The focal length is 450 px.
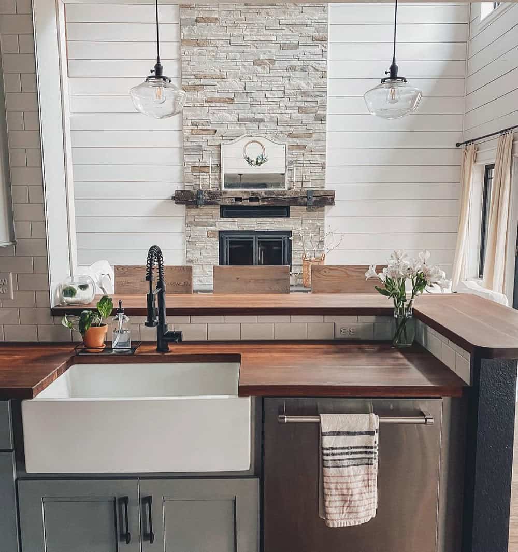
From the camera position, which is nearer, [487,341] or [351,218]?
[487,341]

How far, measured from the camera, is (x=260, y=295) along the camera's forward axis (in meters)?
2.24

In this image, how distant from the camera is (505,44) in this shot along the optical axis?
484 centimetres

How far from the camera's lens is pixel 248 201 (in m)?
5.94

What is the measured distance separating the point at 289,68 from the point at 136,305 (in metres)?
4.91

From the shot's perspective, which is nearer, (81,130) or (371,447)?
(371,447)

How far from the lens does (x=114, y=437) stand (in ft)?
4.54

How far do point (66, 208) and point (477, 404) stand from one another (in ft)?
5.72

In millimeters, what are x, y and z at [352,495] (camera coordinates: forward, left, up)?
(1372, -285, -669)

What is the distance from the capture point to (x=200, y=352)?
1769 millimetres

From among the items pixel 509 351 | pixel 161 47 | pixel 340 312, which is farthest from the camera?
pixel 161 47

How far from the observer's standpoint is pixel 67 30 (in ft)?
18.9

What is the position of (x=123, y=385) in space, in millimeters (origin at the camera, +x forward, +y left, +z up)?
(1769, 534, -431)

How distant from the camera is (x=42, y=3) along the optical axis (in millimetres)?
1753

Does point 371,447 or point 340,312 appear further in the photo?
point 340,312

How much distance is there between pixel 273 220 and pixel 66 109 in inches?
168

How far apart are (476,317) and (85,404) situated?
1416 mm

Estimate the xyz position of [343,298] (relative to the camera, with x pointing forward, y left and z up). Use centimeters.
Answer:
(212, -40, -11)

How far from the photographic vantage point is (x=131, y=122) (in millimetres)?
5883

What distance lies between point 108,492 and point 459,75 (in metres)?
6.39

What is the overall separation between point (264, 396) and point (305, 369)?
214 mm

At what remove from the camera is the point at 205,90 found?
590 centimetres

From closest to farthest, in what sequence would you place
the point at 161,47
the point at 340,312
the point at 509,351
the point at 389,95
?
1. the point at 509,351
2. the point at 340,312
3. the point at 389,95
4. the point at 161,47
